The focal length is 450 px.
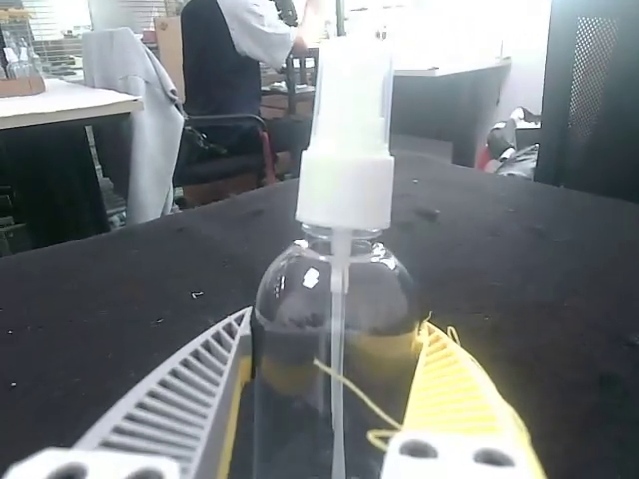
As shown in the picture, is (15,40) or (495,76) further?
(495,76)

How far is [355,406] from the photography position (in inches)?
4.14

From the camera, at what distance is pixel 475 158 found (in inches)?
92.42

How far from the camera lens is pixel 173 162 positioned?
1.639 meters

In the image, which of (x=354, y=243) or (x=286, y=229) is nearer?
(x=354, y=243)

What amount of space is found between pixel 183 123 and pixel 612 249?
1.557 metres

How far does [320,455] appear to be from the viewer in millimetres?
107

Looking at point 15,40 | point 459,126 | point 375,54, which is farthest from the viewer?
point 459,126

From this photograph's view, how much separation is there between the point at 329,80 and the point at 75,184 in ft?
4.490

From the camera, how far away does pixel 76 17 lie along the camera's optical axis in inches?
88.78

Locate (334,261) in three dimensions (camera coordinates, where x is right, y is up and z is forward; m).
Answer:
(0.006, -0.007, 0.107)

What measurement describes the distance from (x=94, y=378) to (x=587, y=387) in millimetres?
216

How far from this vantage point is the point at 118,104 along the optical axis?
1208mm

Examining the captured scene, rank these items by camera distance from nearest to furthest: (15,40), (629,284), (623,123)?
1. (629,284)
2. (623,123)
3. (15,40)

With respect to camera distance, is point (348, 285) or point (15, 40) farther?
point (15, 40)

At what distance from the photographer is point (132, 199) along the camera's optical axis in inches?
62.43

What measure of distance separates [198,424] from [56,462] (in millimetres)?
25

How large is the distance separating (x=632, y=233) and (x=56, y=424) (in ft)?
1.189

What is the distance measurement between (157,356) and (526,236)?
0.253 meters

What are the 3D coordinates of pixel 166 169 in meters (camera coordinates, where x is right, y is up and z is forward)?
(-0.504, 0.230, 1.620)

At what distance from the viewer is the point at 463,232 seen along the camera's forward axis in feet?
1.071

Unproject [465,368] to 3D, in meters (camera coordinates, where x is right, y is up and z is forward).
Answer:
(0.035, -0.030, 0.102)

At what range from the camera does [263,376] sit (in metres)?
0.115
